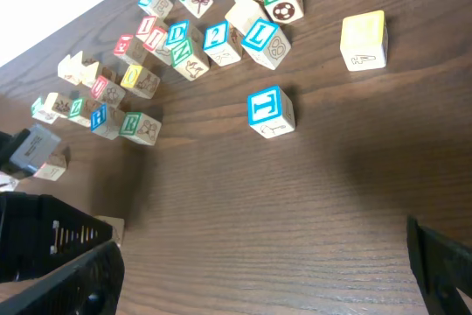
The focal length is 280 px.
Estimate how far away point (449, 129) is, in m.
0.190
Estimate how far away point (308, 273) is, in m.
0.206
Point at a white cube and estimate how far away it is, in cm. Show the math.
Location: (222, 36)
Edge pixels: (215, 26), (230, 63)
Apparent span = √((230 − 215)² + (63 − 26)²) = 40 px
Real span ≈ 4.0 cm
Distance = focal length × real span / apparent span = 280 × 4.0 / 40 = 28.0 cm
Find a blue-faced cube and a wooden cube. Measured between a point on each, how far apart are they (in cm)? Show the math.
Blue-faced cube: at (269, 103), depth ≈ 23.2 cm
Wooden cube: at (364, 43), depth ≈ 20.8 cm
Gap across the image ≈ 7.9 cm
Depth gap = 23.2 − 20.8 = 2.4 cm
Straight-line distance = √(gap across the image² + depth gap²) = √(7.9² + 2.4²) = 8.3 cm
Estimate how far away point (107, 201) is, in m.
0.344
